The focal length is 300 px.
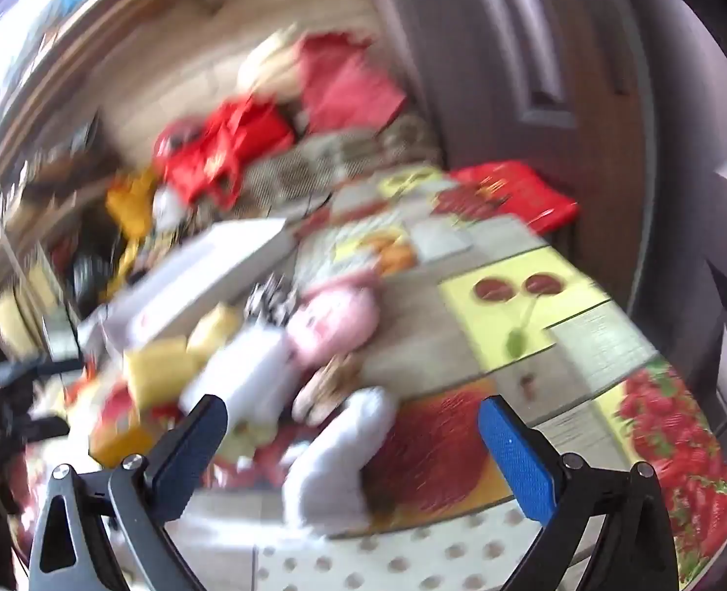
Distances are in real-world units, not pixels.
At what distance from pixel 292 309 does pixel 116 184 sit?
1067 millimetres

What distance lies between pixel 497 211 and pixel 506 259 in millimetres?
120

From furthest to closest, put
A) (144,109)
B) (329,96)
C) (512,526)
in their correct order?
(144,109) > (329,96) > (512,526)

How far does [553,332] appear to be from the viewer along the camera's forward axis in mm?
192

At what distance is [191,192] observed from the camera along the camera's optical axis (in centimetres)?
73.3

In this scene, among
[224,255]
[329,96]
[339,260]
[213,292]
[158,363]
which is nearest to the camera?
[158,363]

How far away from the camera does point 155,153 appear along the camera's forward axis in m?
0.784

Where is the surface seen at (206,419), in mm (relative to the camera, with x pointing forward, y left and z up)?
(84, 52, -41)

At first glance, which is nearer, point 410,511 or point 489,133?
point 410,511

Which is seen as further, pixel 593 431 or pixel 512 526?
pixel 593 431

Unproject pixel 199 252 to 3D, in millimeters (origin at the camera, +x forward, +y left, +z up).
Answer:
(528, 320, 88)

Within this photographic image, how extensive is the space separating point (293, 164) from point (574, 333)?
2.481 ft

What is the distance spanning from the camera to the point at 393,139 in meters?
0.672

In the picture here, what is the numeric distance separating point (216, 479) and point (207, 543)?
0.051 m

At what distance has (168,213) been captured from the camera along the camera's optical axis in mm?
855

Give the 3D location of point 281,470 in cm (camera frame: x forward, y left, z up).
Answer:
(16.6, 5.2, -11.2)

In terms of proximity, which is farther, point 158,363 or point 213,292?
point 213,292

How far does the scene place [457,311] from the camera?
9.61 inches

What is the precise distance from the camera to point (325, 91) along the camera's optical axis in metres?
0.636

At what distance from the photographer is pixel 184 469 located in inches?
2.53

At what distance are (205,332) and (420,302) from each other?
18.7 centimetres

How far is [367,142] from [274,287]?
1.918ft

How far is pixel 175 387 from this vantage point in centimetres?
18.8
